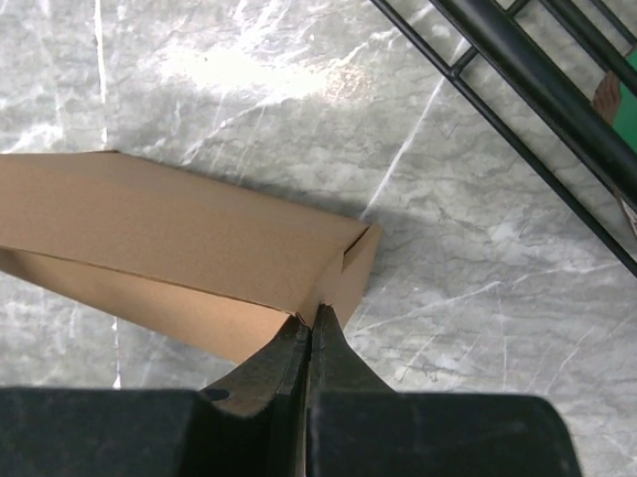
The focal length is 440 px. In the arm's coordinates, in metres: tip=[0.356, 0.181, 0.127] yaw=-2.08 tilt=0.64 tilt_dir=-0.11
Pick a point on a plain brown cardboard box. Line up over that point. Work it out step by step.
Plain brown cardboard box: at (200, 259)
Where the gripper would land: (337, 287)
Offset right in the picture ≈ -0.035 m
Offset up in the picture ≈ 0.020 m
Picture right, in the arm's axes = (cos(yaw), sin(yaw)) = (cos(-2.08), sin(-2.08)) = (-0.487, -0.873)
Picture up, in the arm's axes = (-sin(yaw), cos(yaw)) = (0.873, -0.487)
Move = offset right × picture right + offset up × picture up = -0.035 × (-0.487, -0.873) + 0.020 × (0.873, -0.487) = (0.035, 0.021) m
Target = tip + move = (0.356, 0.181) + (0.035, 0.021) = (0.391, 0.202) m
Distance to move = √(0.035² + 0.021²) = 0.041 m
Lined up before moving (within 0.02 m)? 0.041 ≥ 0.02, so no
